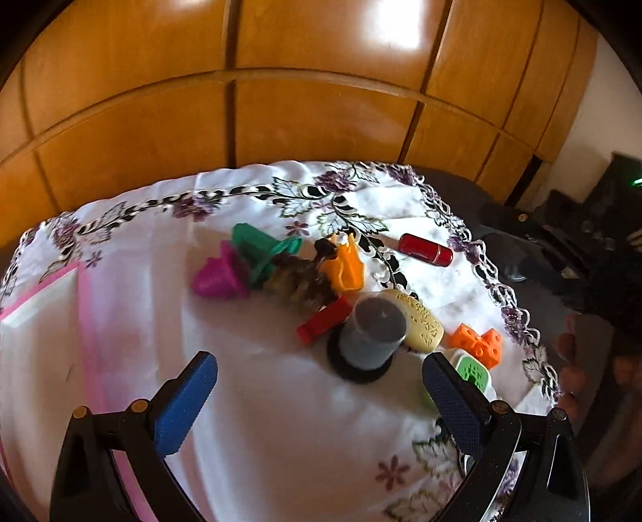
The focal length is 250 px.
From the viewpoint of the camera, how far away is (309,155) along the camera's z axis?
0.44 meters

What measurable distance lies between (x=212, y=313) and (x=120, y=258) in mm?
143

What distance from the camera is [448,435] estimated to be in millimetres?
162

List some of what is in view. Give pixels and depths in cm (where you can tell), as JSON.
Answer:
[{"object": "red capsule", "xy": [425, 249], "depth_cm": 27.9}, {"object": "pink-rimmed white tray", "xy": [38, 297]}, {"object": "green-topped white box", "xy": [476, 372], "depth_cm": 16.1}, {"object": "orange clip", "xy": [347, 267], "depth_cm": 23.4}, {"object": "white embroidered cloth", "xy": [249, 402], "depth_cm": 16.6}]

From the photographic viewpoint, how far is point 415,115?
16.73 inches

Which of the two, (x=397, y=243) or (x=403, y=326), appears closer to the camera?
(x=403, y=326)

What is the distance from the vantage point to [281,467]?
13.8 cm

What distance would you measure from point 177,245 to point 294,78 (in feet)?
1.05

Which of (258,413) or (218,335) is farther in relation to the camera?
(218,335)

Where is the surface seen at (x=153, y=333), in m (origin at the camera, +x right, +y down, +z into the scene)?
(-0.147, 0.046, 0.179)

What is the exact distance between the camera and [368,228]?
1.014 ft

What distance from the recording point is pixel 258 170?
1.154 feet

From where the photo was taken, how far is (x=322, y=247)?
216mm

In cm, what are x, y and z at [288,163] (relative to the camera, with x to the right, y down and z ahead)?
(-5.1, -19.5, 37.6)

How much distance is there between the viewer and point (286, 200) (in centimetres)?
31.4

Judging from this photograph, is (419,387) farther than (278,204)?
No

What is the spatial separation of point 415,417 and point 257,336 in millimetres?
152

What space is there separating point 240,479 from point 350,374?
0.391 ft
